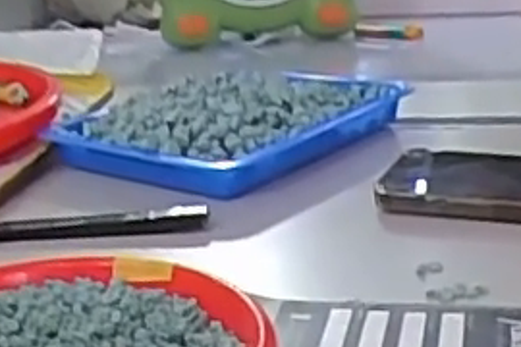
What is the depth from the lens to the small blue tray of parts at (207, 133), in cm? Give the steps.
Edge pixels: (48, 135), (409, 91)
Physical span parallel to the image plane ≈ 24.2 cm
Span in pixels = √((409 - 48)² + (135 - 91)²) = 364 px
Focal length ≈ 1070 px
Depth = focal length × physical span / span in pixels = 1070 × 24.2 / 364 = 71.1 cm
